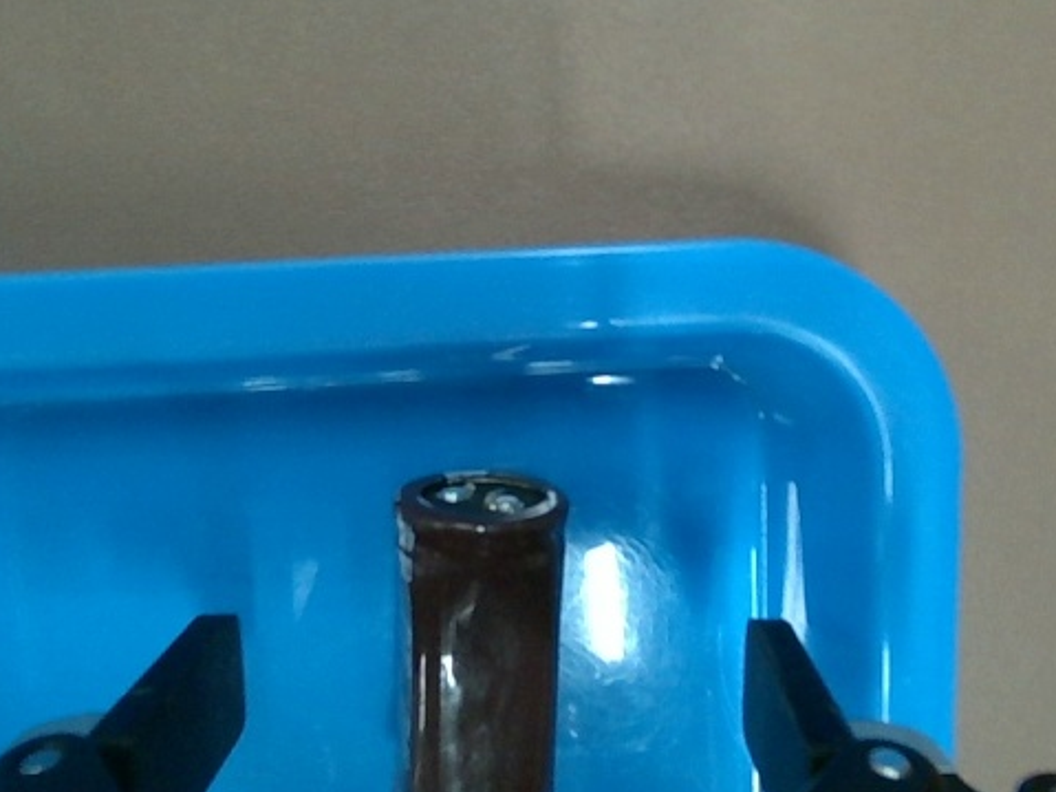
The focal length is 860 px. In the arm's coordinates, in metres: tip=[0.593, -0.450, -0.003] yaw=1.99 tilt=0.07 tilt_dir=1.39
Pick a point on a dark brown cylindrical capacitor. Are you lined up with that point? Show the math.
Dark brown cylindrical capacitor: pixel (479, 532)
Going straight down, the gripper lands at: (493, 665)
Error right in the picture ≈ -0.002 m
Error up in the picture ≈ 0.036 m
Picture right, in the arm's axes = (cos(yaw), sin(yaw)) = (cos(1.99), sin(1.99)) = (-0.407, 0.913)
Picture up, in the arm's axes = (-sin(yaw), cos(yaw)) = (-0.913, -0.407)
Move = error right × picture right + error up × picture up = -0.002 × (-0.407, 0.913) + 0.036 × (-0.913, -0.407) = (-0.032, -0.016) m
Goal = tip + move = (0.593, -0.450) + (-0.032, -0.016) = (0.561, -0.466) m
Distance to move = √((-0.032)² + (-0.016)²) = 0.036 m
Lined up (within 0.02 m)? 0.036 ≥ 0.02, so no
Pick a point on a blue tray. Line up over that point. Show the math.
Blue tray: pixel (87, 459)
Going straight down, the gripper lands at: (493, 665)
Error right in the picture ≈ -0.073 m
Error up in the picture ≈ 0.043 m
Picture right, in the arm's axes = (cos(yaw), sin(yaw)) = (cos(1.99), sin(1.99)) = (-0.407, 0.913)
Picture up, in the arm's axes = (-sin(yaw), cos(yaw)) = (-0.913, -0.407)
Move = error right × picture right + error up × picture up = -0.073 × (-0.407, 0.913) + 0.043 × (-0.913, -0.407) = (-0.010, -0.084) m
Goal = tip + move = (0.593, -0.450) + (-0.010, -0.084) = (0.583, -0.534) m
Distance to move = √((-0.010)² + (-0.084)²) = 0.085 m
Already lined up (within 0.02 m)? 0.085 ≥ 0.02, so no
